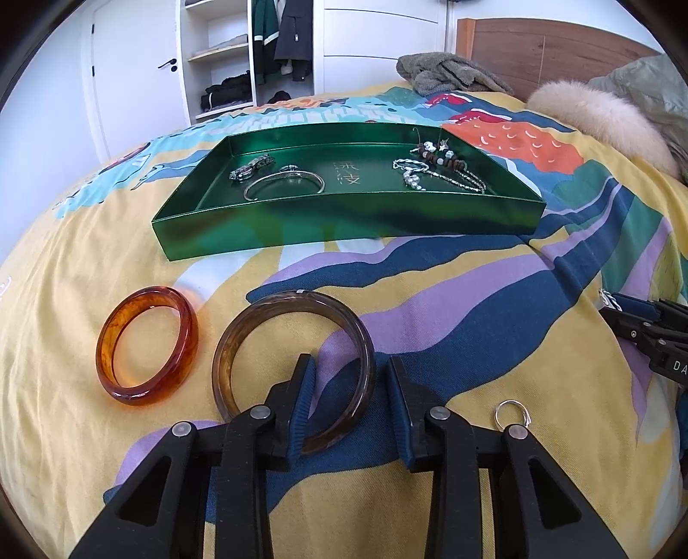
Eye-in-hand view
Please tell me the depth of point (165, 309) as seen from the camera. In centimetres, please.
13.1 centimetres

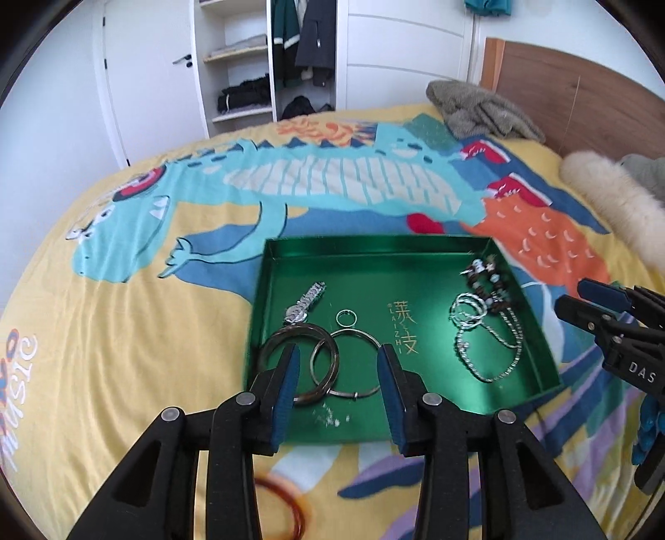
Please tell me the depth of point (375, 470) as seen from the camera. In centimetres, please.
16.2 centimetres

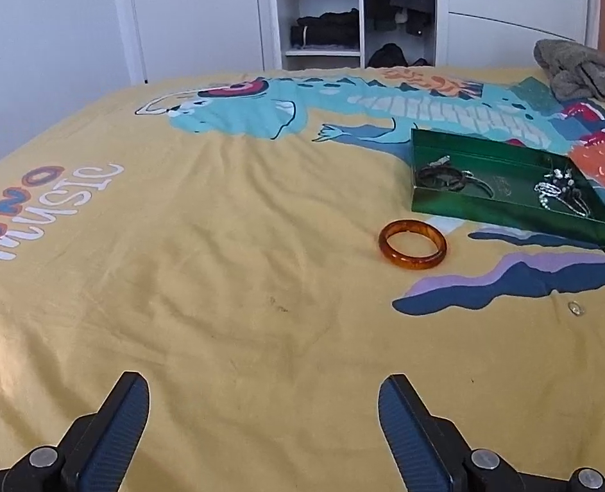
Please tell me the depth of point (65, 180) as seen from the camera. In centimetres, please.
59.2 centimetres

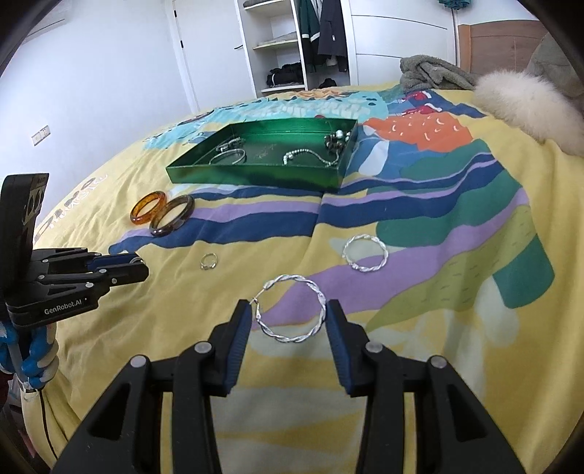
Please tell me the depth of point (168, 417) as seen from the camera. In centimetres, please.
10.6 centimetres

